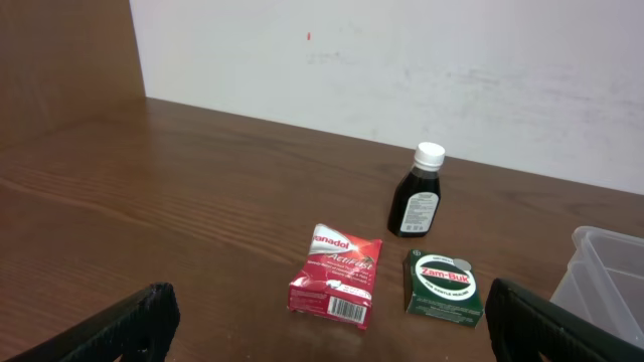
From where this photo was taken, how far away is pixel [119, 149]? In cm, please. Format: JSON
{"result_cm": 49.9}
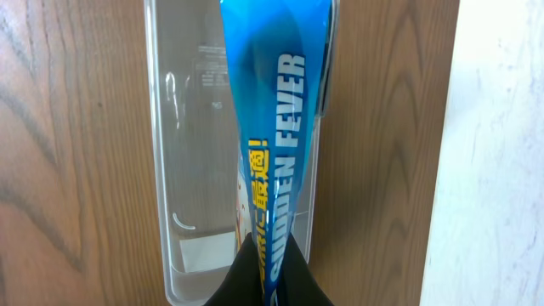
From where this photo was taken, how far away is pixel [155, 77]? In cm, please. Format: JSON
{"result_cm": 26.6}
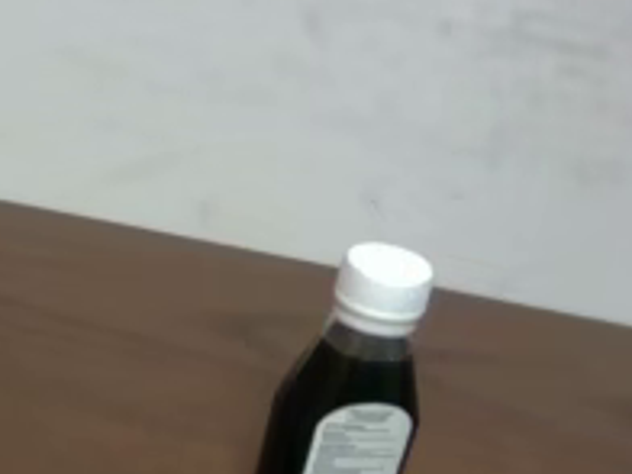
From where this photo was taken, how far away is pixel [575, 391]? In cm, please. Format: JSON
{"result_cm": 55.4}
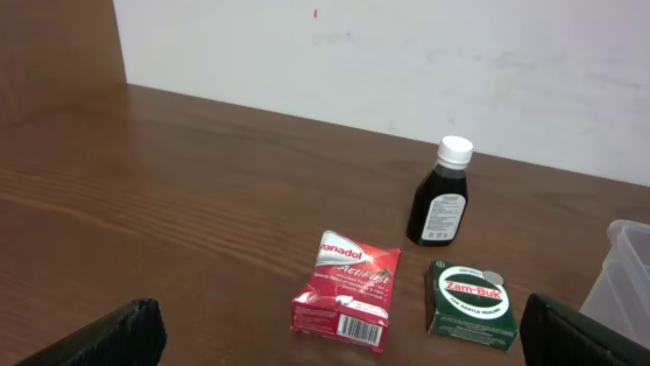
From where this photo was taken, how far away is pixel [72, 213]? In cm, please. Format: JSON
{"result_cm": 38.2}
